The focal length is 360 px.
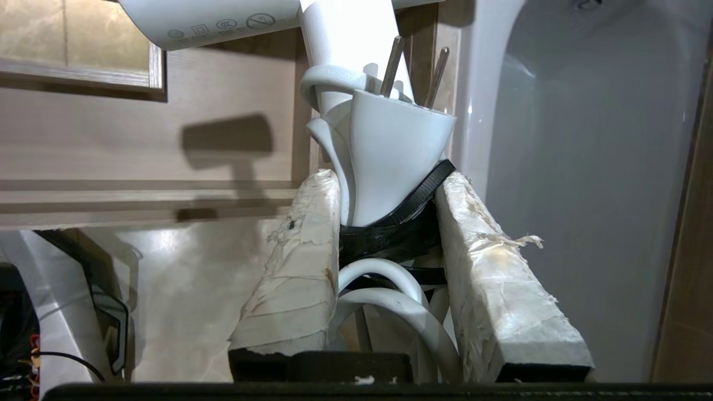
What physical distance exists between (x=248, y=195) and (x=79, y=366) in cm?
44.6

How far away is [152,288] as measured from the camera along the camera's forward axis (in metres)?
0.92

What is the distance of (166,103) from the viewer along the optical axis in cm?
63.0

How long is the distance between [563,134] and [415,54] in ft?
1.88

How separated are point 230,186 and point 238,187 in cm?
1.5

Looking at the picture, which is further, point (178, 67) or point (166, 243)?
point (166, 243)

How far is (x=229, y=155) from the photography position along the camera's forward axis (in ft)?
2.29

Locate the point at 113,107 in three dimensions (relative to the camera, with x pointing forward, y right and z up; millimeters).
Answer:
(595, -416, 160)

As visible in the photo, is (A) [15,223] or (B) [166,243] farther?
(B) [166,243]

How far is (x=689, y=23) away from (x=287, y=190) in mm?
869

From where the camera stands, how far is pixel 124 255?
34.37 inches

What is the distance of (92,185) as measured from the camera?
60.0cm

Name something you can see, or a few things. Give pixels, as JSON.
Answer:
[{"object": "hair dryer", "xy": [356, 73]}]

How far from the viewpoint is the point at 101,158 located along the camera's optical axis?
1.968 ft

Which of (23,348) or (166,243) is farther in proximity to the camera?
(166,243)

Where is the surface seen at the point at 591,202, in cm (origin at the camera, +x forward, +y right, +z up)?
(87.2, 57.0, -0.1)

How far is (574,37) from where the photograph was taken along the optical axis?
2.594 feet

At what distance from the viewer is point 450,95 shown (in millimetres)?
532
